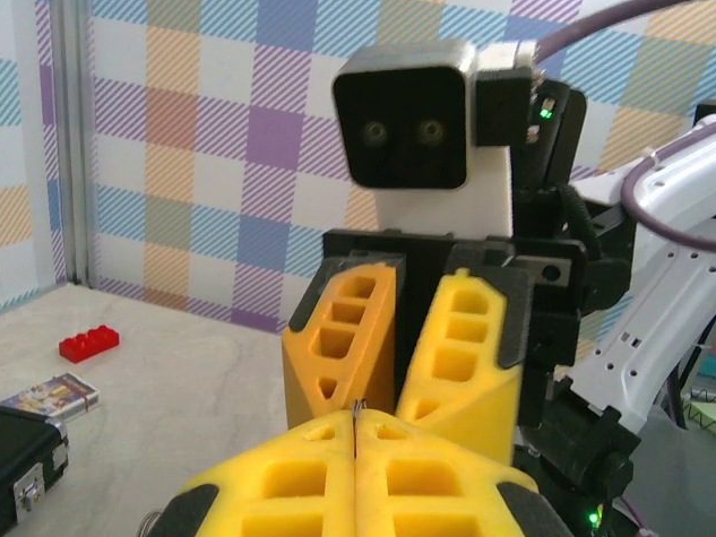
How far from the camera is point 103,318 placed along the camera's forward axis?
664 millimetres

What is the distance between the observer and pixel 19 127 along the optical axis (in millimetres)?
647

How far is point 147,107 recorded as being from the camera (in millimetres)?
715

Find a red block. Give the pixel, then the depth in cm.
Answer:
(88, 343), 57.2 cm

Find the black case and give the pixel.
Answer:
[18,460]

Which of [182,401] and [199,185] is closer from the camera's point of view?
[182,401]

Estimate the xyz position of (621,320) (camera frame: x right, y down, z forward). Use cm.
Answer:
(24.7, 4.9, 41.6)

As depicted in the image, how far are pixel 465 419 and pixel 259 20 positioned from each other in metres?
0.702

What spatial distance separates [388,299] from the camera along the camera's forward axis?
13.7 cm

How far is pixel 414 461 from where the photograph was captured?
71mm

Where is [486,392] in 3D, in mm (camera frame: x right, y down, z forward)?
(29, 28, 100)

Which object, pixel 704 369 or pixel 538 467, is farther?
pixel 704 369

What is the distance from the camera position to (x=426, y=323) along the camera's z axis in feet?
0.399

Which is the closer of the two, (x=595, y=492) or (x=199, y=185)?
(x=595, y=492)

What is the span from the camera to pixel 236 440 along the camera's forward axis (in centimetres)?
48.5

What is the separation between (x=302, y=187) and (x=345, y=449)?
67.2 cm

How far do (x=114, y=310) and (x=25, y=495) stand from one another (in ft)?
1.269

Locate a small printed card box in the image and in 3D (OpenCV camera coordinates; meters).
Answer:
[45,395], at (-0.337, 0.137, 0.469)

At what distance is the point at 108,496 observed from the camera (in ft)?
1.287

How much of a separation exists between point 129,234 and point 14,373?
33.2 centimetres

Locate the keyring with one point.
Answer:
(355, 408)
